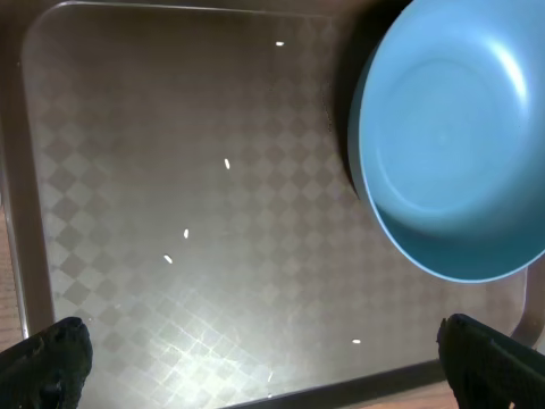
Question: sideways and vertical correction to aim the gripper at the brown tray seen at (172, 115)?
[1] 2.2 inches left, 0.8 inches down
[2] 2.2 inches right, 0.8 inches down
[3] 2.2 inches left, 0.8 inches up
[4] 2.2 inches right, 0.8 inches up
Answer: 3

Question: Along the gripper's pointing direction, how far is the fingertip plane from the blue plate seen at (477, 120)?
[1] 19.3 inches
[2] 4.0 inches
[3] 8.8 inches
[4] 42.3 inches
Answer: 3

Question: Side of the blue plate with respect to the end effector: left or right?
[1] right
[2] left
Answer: 1

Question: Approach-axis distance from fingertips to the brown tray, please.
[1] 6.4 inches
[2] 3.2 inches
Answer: 1

